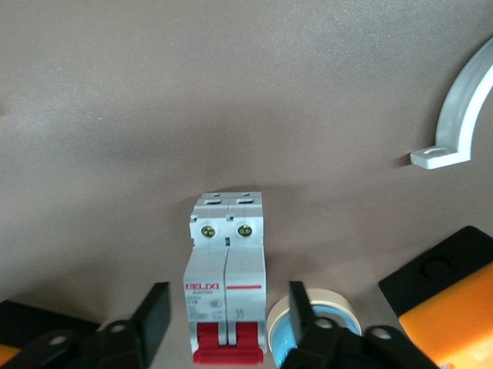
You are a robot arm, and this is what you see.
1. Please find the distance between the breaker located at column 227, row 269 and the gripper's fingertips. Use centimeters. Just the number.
3.7
